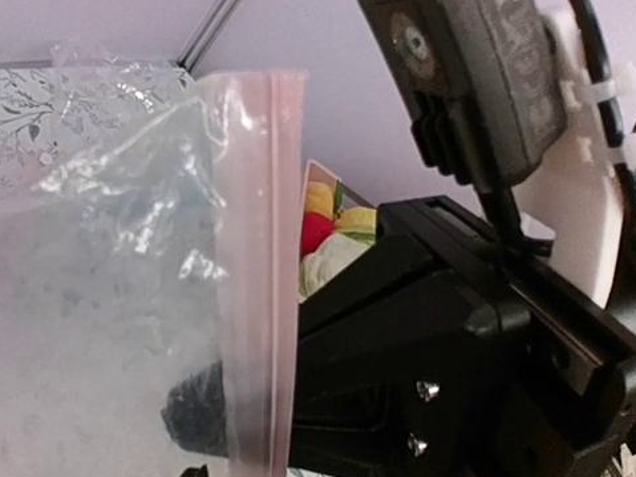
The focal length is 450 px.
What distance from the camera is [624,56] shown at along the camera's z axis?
50.0 centimetres

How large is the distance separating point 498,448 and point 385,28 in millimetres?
104

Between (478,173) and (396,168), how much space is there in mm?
655

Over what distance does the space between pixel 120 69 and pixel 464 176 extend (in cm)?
68.9

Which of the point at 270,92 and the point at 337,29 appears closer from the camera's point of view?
the point at 270,92

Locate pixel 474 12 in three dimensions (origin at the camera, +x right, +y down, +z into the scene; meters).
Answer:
(0.027, -0.038, 0.067)

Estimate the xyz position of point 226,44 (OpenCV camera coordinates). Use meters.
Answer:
(-0.169, -0.370, 0.796)

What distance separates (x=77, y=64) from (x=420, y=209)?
23.72 inches

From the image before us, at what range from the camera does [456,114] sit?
3.17 inches

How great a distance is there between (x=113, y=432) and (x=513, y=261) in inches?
12.94

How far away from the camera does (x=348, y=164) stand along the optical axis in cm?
75.7

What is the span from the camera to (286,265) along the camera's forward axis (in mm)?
87

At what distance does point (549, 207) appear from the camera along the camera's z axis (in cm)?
10.3

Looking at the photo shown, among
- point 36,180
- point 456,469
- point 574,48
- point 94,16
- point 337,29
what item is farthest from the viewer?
point 337,29

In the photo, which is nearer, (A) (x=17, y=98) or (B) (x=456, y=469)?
(B) (x=456, y=469)

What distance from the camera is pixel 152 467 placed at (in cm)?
31.4

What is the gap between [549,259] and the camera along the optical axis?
4.33 inches

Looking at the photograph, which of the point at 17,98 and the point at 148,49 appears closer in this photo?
the point at 17,98

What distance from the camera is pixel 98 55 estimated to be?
57.5cm

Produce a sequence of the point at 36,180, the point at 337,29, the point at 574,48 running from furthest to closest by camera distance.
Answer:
1. the point at 337,29
2. the point at 36,180
3. the point at 574,48

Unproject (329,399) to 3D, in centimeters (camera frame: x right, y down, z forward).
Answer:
(0.4, 4.7, 12.8)

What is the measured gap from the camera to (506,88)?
0.074 metres

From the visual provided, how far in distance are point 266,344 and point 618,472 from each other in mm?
1405
